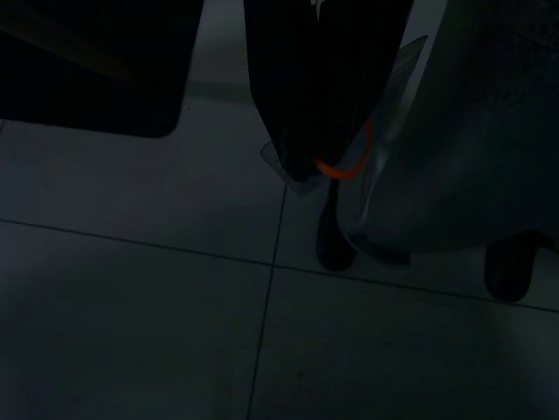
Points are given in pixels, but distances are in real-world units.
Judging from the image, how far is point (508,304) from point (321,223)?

328 millimetres

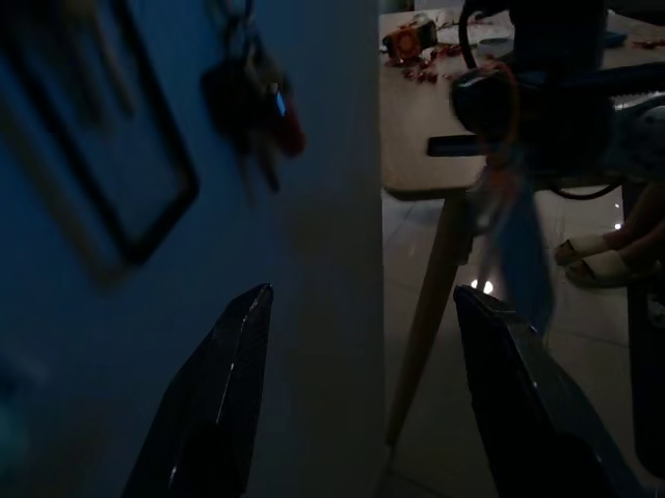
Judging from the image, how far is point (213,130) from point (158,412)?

170 millimetres

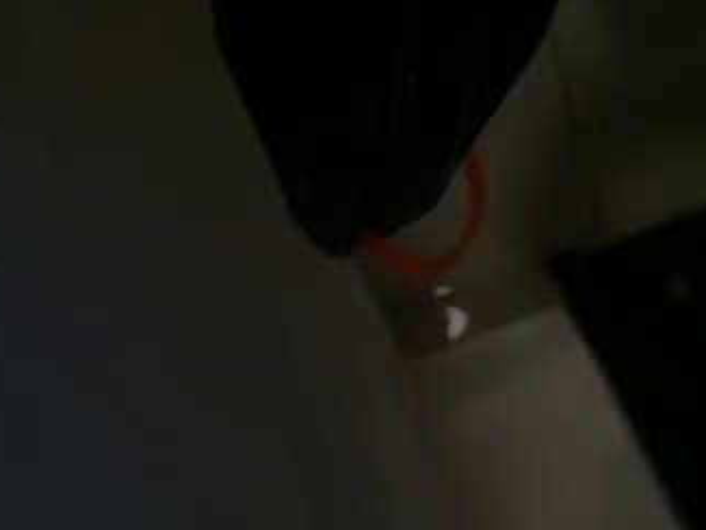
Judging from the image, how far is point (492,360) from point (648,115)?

291 millimetres

